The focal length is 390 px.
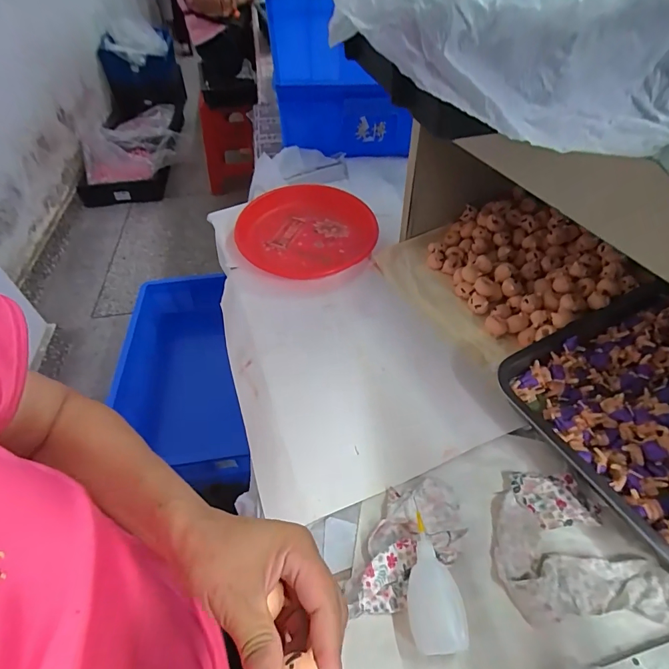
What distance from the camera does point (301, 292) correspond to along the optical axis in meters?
0.621

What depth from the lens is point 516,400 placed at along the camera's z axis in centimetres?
43.2

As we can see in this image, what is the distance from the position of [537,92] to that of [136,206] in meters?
2.334

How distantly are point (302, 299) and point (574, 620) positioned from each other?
47.4 centimetres

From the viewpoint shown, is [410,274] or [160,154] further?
[160,154]

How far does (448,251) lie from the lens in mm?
626

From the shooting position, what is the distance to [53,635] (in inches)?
7.95

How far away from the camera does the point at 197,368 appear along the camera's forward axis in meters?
1.171

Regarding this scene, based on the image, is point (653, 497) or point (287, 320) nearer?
point (653, 497)

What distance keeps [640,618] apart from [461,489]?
169mm

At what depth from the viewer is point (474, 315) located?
55.6 centimetres

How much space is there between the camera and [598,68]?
0.285 m

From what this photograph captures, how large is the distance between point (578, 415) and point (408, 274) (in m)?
0.309

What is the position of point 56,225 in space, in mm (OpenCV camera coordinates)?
(-1322, -518, 1876)

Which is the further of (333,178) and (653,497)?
(333,178)

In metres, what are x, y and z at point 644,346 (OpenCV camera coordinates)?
(0.371, 0.015, 0.473)

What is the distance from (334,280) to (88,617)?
49.3 centimetres

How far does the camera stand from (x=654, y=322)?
1.628ft

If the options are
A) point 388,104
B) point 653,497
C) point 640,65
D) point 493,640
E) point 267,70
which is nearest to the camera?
point 640,65

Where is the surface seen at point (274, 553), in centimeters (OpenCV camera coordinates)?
(-3.7, 13.7, 24.6)

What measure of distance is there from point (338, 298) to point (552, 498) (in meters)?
0.369

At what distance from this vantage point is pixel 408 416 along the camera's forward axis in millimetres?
522

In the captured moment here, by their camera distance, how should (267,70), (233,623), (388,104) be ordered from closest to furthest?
1. (233,623)
2. (388,104)
3. (267,70)
